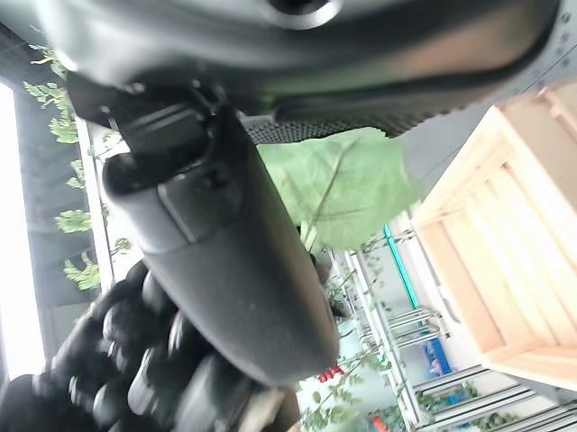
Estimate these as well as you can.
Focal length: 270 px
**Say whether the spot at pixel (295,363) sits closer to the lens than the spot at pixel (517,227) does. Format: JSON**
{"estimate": true}

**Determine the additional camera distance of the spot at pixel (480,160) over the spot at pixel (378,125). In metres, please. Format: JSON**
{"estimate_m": 0.371}

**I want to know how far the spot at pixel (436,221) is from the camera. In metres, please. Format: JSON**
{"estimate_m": 0.681}

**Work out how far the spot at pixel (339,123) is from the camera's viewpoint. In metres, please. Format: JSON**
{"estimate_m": 0.066}

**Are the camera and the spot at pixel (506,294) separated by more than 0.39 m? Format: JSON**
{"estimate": true}

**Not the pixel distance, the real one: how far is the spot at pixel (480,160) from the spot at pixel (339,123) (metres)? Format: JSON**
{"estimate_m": 0.486}

